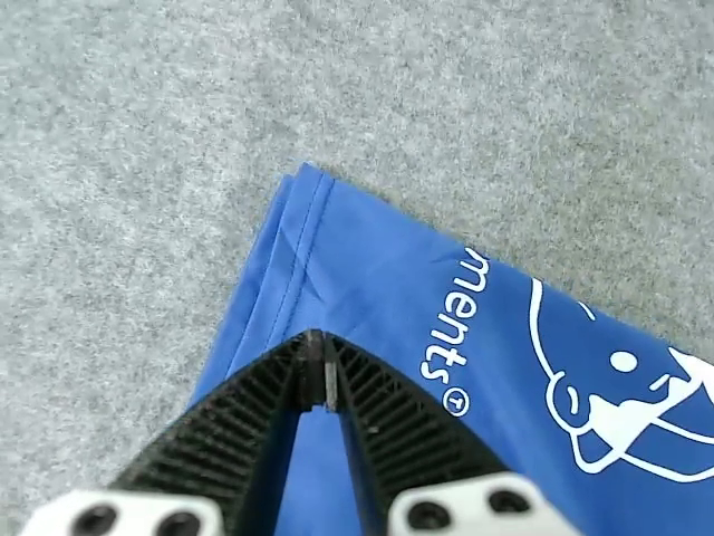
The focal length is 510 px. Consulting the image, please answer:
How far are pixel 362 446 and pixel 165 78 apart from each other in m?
0.204

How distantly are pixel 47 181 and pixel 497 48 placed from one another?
214 millimetres

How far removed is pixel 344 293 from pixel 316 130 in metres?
0.076

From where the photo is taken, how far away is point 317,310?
0.224 meters

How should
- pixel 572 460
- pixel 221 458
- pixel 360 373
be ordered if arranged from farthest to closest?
pixel 572 460, pixel 360 373, pixel 221 458

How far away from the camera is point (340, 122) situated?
0.234 meters

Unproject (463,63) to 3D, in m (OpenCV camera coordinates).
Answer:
(0.056, -0.092, 0.236)

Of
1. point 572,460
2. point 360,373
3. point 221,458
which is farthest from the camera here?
point 572,460

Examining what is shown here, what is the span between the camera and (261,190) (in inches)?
9.10

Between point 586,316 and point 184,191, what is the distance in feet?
0.614

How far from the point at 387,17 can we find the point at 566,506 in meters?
0.230

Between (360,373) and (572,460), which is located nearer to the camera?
(360,373)

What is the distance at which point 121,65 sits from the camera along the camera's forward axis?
235 mm

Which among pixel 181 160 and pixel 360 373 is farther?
pixel 181 160

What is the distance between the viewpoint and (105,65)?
23.5 centimetres

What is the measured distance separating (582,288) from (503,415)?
0.067m

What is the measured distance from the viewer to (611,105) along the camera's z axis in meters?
0.234

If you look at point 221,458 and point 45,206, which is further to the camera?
point 45,206

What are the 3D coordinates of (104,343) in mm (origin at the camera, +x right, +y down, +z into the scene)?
(-105, 36, 225)

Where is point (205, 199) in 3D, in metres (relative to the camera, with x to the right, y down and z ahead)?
(-0.062, -0.028, 0.231)

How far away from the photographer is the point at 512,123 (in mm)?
234

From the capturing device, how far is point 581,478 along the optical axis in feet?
0.718

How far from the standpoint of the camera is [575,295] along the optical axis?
0.229 meters
